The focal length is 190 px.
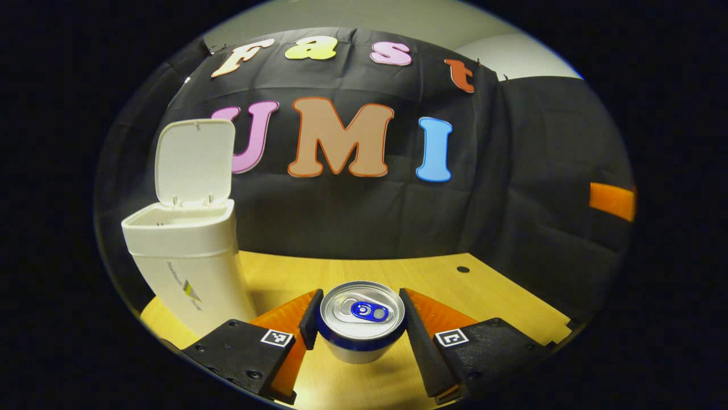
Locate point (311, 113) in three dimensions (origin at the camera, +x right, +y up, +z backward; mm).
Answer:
(-162, 330, -477)

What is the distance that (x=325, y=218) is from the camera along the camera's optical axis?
603 millimetres

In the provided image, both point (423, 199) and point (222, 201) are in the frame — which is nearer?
point (222, 201)

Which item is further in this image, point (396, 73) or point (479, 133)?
point (479, 133)

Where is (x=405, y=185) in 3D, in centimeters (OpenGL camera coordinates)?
(14.3, 8.4, -60.6)

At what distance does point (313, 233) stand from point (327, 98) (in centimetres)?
54.1

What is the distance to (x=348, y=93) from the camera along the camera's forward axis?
0.505 metres

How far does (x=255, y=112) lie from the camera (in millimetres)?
458

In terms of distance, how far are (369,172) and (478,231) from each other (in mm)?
573

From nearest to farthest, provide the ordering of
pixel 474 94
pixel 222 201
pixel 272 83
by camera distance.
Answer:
pixel 222 201 < pixel 272 83 < pixel 474 94

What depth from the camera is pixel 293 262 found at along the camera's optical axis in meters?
0.567

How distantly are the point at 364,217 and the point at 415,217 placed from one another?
7.39 inches

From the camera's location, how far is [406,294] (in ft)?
0.414

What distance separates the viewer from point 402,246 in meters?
0.673

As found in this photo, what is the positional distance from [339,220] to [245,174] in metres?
0.382

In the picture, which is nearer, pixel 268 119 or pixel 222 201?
pixel 222 201

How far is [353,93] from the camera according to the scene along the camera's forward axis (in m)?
0.507

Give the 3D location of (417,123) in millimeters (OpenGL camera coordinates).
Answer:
(188, 333, -553)

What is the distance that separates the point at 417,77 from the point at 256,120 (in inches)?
24.66

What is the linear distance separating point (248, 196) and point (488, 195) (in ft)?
3.139

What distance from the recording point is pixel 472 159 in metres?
0.600

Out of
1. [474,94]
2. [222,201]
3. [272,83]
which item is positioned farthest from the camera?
[474,94]

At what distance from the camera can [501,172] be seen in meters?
0.626
